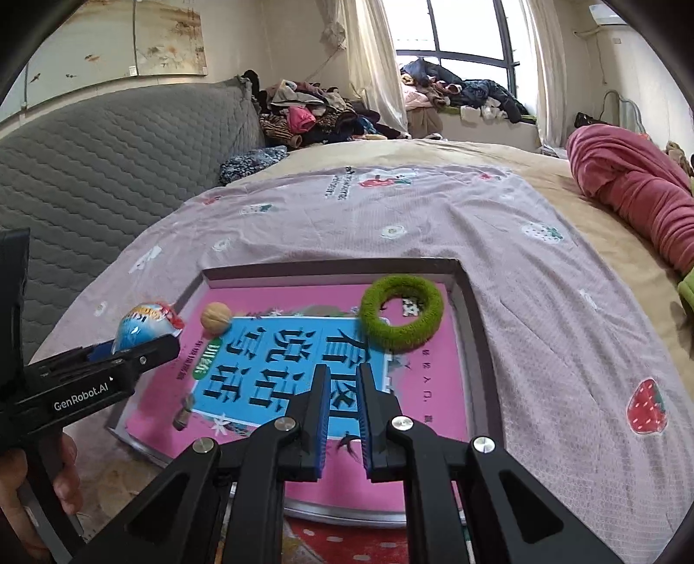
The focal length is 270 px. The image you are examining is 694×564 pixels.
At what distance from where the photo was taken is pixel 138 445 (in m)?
0.150

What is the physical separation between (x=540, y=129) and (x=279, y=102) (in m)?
2.314

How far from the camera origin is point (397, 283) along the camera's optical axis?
246mm

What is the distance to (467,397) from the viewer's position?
16.8 cm

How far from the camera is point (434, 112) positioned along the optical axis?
1.855m

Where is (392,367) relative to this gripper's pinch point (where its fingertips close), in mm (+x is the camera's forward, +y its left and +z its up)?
(72, -36, -13)

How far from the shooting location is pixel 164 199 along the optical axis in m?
0.707

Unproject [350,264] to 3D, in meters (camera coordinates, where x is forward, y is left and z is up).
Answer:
(0.273, -0.006, 0.040)

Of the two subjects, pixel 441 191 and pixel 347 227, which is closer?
pixel 347 227

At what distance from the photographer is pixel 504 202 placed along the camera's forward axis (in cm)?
39.7

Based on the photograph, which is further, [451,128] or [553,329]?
[451,128]

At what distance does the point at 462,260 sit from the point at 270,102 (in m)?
1.800

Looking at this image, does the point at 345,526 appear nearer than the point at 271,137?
Yes

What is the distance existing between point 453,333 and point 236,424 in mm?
191

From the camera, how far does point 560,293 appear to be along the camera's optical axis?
22.1cm

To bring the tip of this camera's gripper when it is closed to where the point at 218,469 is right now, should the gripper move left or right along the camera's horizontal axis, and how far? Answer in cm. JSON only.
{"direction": "left", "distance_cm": 3.6}

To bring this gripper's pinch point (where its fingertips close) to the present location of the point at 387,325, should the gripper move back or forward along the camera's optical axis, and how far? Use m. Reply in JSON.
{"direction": "forward", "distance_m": 0.081}

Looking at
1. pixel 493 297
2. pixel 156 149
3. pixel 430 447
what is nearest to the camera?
pixel 430 447

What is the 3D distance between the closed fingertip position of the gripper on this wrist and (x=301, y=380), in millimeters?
85

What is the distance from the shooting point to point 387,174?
585 millimetres

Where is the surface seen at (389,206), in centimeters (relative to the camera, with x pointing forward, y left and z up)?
(41.3, -7.3, 15.9)

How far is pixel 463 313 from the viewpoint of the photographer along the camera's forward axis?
21.9cm

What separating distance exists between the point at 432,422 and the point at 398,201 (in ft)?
1.220

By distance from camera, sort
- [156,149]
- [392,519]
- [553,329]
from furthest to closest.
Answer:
[156,149] > [553,329] > [392,519]

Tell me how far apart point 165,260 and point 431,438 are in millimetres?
512

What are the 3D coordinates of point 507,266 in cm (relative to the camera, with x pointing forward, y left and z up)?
(26.5, -18.9, 4.3)

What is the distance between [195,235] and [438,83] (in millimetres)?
2657
